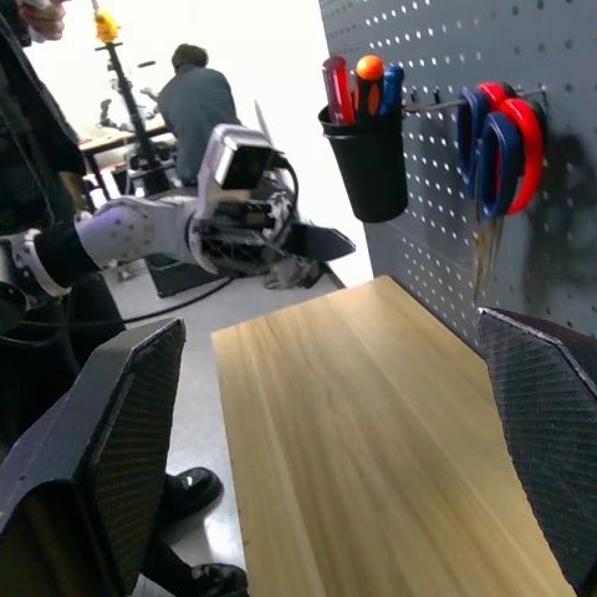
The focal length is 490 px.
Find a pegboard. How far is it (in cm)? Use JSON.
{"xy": [585, 264], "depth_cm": 32.9}
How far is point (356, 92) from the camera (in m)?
0.429
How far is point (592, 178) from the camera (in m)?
0.297
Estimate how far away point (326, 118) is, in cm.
46.8
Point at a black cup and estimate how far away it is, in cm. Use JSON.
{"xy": [370, 148], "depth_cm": 45.3}
